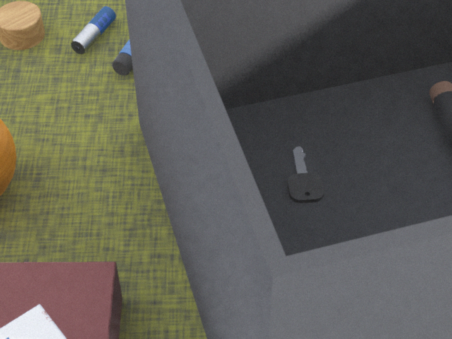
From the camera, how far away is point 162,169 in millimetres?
569

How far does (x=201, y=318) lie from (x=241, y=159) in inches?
8.78

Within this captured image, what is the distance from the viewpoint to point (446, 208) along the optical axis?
598 millimetres

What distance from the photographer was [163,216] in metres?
0.60

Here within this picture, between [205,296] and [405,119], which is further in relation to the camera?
[405,119]

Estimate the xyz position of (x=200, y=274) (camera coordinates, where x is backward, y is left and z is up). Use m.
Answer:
(-0.498, 0.015, -0.061)

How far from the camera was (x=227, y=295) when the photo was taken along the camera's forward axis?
1.363 feet

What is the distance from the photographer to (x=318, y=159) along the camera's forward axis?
62.9cm

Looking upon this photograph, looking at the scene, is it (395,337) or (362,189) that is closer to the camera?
(395,337)

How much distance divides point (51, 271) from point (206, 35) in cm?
20.0

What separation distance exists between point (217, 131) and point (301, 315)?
0.08m

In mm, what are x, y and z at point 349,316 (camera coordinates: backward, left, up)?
(-341, -49, -59)

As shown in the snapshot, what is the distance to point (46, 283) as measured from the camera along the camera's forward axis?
51.1 centimetres

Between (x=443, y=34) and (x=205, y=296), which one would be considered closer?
(x=205, y=296)

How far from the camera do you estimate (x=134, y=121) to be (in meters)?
0.66

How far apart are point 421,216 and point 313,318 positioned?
281mm

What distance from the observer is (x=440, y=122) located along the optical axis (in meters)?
0.65
